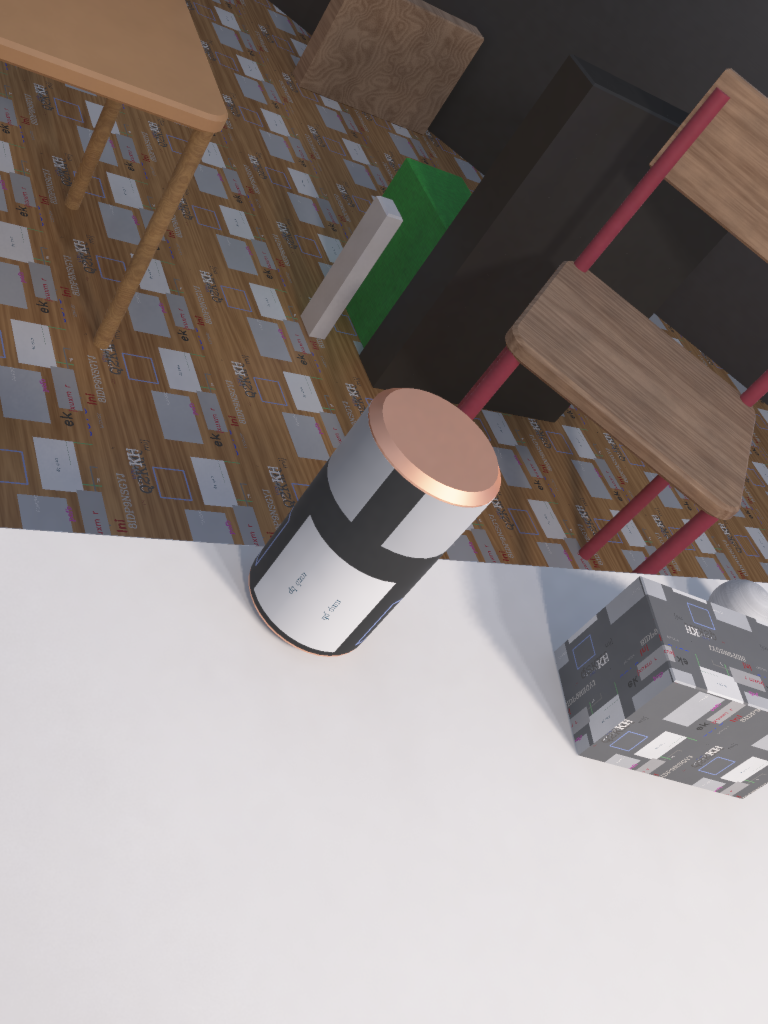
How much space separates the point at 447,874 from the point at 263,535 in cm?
122.5

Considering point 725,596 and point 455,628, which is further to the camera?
point 725,596

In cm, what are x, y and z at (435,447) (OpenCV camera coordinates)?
(2.1, -2.7, 42.5)

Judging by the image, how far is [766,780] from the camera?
574 mm

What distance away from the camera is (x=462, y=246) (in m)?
1.896

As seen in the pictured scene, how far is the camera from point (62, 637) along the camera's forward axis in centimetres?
41.9

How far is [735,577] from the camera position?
2.393 m

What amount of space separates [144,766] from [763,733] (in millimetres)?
321

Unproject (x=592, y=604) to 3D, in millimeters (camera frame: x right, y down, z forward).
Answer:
(129, 57, 636)

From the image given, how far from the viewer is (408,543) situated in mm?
429

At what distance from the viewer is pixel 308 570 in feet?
1.482

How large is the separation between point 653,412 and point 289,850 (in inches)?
51.21

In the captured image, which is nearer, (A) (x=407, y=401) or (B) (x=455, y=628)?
(A) (x=407, y=401)

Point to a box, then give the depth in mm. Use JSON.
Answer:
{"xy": [671, 689], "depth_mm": 499}

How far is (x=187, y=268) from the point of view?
6.610ft

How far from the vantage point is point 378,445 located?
41.3cm

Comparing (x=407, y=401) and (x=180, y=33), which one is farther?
(x=180, y=33)

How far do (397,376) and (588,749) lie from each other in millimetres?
1602
